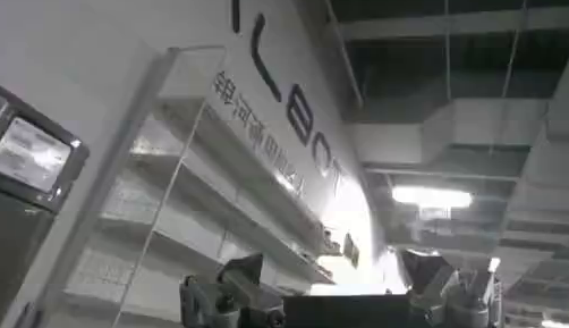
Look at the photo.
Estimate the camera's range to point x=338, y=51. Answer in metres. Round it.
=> 5.6
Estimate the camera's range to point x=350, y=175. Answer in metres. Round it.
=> 6.5
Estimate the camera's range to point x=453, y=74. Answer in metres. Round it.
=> 5.4
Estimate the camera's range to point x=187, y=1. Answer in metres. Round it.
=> 2.6
